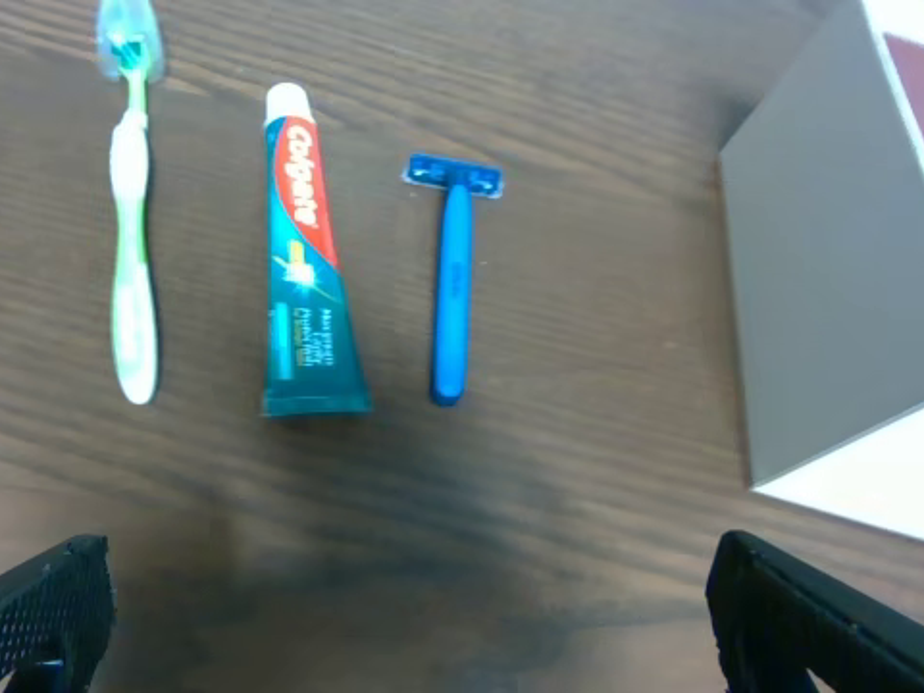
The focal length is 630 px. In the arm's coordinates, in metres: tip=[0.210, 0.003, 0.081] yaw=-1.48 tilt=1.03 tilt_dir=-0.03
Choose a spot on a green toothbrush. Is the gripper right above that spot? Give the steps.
Green toothbrush: pixel (133, 230)
Going straight down, the gripper lands at: (326, 647)
Offset right in the picture ≈ -0.079 m
Offset up in the picture ≈ 0.133 m
Picture right, in the arm's axes = (cos(yaw), sin(yaw)) = (cos(-1.48), sin(-1.48)) = (0.091, -0.996)
Picture up, in the arm's axes = (-sin(yaw), cos(yaw)) = (0.996, 0.091)
Move = offset right * picture right + offset up * picture up = -0.079 * (0.091, -0.996) + 0.133 * (0.996, 0.091) = (0.125, 0.091) m
Goal = tip + move = (0.210, 0.003) + (0.125, 0.091) = (0.335, 0.094) m
Distance to move = sqrt(0.125^2 + 0.091^2) = 0.155 m
Lined up (within 0.02 m)? 0.155 >= 0.02, so no
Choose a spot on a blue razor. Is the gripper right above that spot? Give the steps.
Blue razor: pixel (447, 289)
Going straight down, the gripper lands at: (326, 647)
Offset right in the picture ≈ 0.035 m
Offset up in the picture ≈ 0.119 m
Picture right, in the arm's axes = (cos(yaw), sin(yaw)) = (cos(-1.48), sin(-1.48)) = (0.091, -0.996)
Picture up, in the arm's axes = (-sin(yaw), cos(yaw)) = (0.996, 0.091)
Move = offset right * picture right + offset up * picture up = 0.035 * (0.091, -0.996) + 0.119 * (0.996, 0.091) = (0.122, -0.024) m
Goal = tip + move = (0.210, 0.003) + (0.122, -0.024) = (0.332, -0.021) m
Distance to move = sqrt(0.122^2 + (-0.024)^2) = 0.124 m
Lined up (within 0.02 m)? 0.124 >= 0.02, so no
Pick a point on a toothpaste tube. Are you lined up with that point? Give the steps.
Toothpaste tube: pixel (303, 270)
Going straight down, the gripper lands at: (326, 647)
Offset right in the picture ≈ -0.018 m
Offset up in the picture ≈ 0.117 m
Picture right, in the arm's axes = (cos(yaw), sin(yaw)) = (cos(-1.48), sin(-1.48)) = (0.091, -0.996)
Picture up, in the arm's axes = (-sin(yaw), cos(yaw)) = (0.996, 0.091)
Move = offset right * picture right + offset up * picture up = -0.018 * (0.091, -0.996) + 0.117 * (0.996, 0.091) = (0.115, 0.029) m
Goal = tip + move = (0.210, 0.003) + (0.115, 0.029) = (0.325, 0.032) m
Distance to move = sqrt(0.115^2 + 0.029^2) = 0.119 m
Lined up (within 0.02 m)? 0.119 >= 0.02, so no
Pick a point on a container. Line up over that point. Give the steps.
Container: pixel (855, 289)
Going straight down, the gripper lands at: (326, 647)
Offset right in the picture ≈ 0.155 m
Offset up in the picture ≈ 0.100 m
Picture right, in the arm's axes = (cos(yaw), sin(yaw)) = (cos(-1.48), sin(-1.48)) = (0.091, -0.996)
Picture up, in the arm's axes = (-sin(yaw), cos(yaw)) = (0.996, 0.091)
Move = offset right * picture right + offset up * picture up = 0.155 * (0.091, -0.996) + 0.100 * (0.996, 0.091) = (0.114, -0.145) m
Goal = tip + move = (0.210, 0.003) + (0.114, -0.145) = (0.324, -0.142) m
Distance to move = sqrt(0.114^2 + (-0.145)^2) = 0.184 m
Lined up before moving (within 0.02 m)? 0.184 >= 0.02, so no
